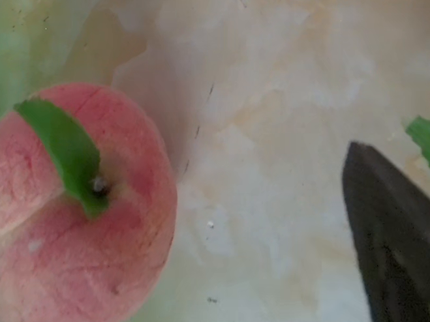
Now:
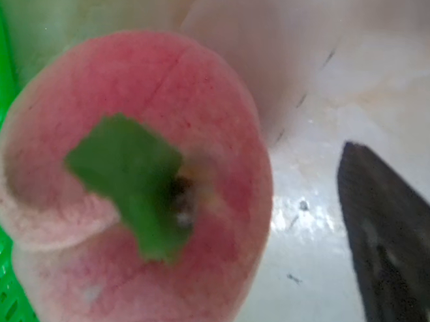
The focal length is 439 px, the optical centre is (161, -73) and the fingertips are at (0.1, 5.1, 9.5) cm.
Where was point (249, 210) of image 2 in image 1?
[151, 195]
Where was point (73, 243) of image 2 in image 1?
[21, 221]
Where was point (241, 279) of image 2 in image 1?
[146, 245]
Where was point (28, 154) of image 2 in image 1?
out of view
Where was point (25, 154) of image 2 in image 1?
out of view
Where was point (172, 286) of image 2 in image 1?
[93, 240]
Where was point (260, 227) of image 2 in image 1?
[162, 211]
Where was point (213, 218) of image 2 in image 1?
[125, 201]
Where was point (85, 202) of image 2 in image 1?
[30, 183]
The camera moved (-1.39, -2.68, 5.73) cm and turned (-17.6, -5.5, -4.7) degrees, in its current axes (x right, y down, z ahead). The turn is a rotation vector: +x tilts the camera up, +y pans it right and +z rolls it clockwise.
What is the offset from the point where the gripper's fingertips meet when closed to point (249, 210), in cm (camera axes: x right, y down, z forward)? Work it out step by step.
Same point in image 1: (151, 195)
Lens distortion: small
Without the rotation = (151, 195) rotated by (17.6, 5.5, 4.7) degrees = (178, 35)
Shift in y = 35 − 210 = -175 px
Pixels from centre = 35 − (-73) = 108 px
Depth = (focal length × move down − pixels from centre × move ahead) ÷ shift = (439 × (-2.68) − 108 × 5.73) ÷ (-175) = (-1176.52 − 618.84) ÷ (-175) = -1795.36 ÷ (-175) = 10.3 cm
Right of the camera ≈ 2.1 cm
Down from the camera ≈ 6.2 cm
From the fingertips = (right, down, depth) − fingertips = (2.1, 6.2, 10.3) − (0.1, 5.1, 9.5) = (2.0, 1.1, 0.8) cm
Would closing now pinch that exact spot? maybe
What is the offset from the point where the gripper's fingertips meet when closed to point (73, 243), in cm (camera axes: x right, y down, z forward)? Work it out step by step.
Same point in image 1: (21, 221)
Lens distortion: small
Without the rotation = (21, 221) rotated by (17.6, 5.5, 4.7) degrees = (67, 42)
Shift in y = 42 − 243 = -201 px
Pixels from centre = 42 − (-73) = 115 px
Depth = (focal length × move down − pixels from centre × move ahead) ÷ shift = (439 × (-2.68) − 115 × 5.73) ÷ (-201) = (-1176.52 − 658.95) ÷ (-201) = -1835.47 ÷ (-201) = 9.1 cm
Right of the camera ≈ -1.8 cm
Down from the camera ≈ 6.2 cm
From the fingertips = (right, down, depth) − fingertips = (-1.8, 6.2, 9.1) − (0.1, 5.1, 9.5) = (-1.9, 1.1, -0.4) cm
Would closing now pinch that exact spot? yes
